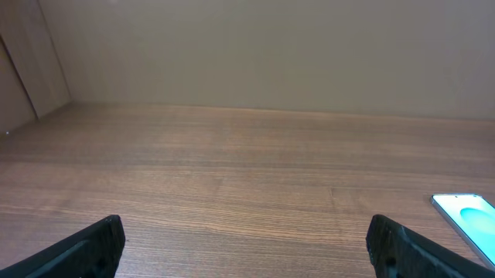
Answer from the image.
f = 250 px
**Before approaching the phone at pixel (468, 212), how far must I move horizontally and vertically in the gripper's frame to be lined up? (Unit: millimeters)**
Move the gripper 291 mm right and 159 mm down.

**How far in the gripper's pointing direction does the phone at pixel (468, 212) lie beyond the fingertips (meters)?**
0.181 m along the approach axis.

